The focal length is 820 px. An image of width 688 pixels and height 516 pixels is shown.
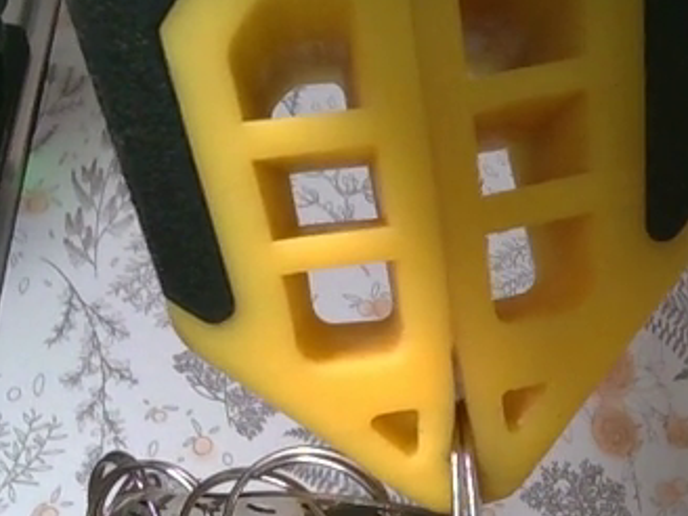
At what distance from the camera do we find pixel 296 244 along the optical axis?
2.93 inches

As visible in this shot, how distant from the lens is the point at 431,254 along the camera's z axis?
0.07 meters

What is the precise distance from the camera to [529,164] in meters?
0.08

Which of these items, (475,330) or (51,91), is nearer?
(475,330)

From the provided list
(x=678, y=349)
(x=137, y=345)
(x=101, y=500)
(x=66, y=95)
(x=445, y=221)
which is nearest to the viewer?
(x=445, y=221)

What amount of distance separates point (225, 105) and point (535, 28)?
1.16 inches

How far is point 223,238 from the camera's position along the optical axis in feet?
0.24

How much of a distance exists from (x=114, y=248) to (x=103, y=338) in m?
0.05

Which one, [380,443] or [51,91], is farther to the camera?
[51,91]

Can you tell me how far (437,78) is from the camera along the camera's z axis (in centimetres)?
6.9

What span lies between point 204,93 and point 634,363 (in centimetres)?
43.5

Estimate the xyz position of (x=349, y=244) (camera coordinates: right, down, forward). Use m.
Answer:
(0.001, -0.001, 0.074)

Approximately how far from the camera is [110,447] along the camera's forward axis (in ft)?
1.30

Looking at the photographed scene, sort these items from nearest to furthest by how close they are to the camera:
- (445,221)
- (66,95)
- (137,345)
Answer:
(445,221), (137,345), (66,95)

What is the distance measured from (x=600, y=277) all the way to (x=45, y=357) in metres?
0.38

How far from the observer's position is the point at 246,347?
7.8cm

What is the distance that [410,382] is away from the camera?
0.08 metres

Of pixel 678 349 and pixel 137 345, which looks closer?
pixel 137 345

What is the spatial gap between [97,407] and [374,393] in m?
0.35

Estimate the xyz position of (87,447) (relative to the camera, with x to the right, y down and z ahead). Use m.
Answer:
(-0.119, 0.089, 0.396)

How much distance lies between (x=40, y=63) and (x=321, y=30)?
0.49 m

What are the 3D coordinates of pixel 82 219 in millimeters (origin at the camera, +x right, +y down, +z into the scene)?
(-139, -20, 464)

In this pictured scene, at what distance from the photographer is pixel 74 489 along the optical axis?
385 millimetres
